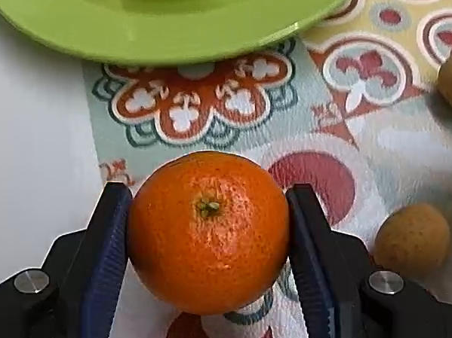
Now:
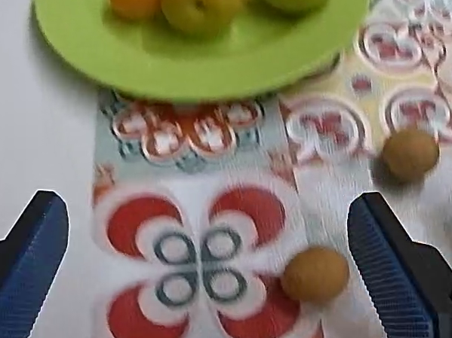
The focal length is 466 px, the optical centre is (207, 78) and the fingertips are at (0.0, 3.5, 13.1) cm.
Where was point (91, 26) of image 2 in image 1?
out of view
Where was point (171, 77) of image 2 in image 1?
[171, 35]
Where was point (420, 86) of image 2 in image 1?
[450, 11]
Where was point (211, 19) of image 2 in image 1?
out of view
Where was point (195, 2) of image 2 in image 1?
out of view
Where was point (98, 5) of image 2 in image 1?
out of view
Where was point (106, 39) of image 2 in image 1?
[79, 4]
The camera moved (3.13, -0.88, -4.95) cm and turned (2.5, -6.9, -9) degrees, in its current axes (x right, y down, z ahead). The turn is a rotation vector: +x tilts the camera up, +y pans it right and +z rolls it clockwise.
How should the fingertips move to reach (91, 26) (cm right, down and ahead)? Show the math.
Match in image 1: out of view, so can't triangulate
Depth by eye ≈ 27.4 cm
Right of the camera ≈ -7.0 cm
Down from the camera ≈ -3.1 cm
From the fingertips = (right, down, depth) − fingertips = (-7.0, -3.1, 27.4) − (0.0, 3.5, 13.1) = (-7.0, -6.6, 14.3) cm
Between the fingers? no
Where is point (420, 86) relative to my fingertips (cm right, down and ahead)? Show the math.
Match in image 1: (450, 11)
Lens distortion: too large to triangulate
Depth by eye ≈ 25.2 cm
Right of the camera ≈ 12.5 cm
Down from the camera ≈ 0.4 cm
From the fingertips = (right, down, depth) − fingertips = (12.5, 0.4, 25.2) − (0.0, 3.5, 13.1) = (12.5, -3.1, 12.1) cm
Between the fingers? no
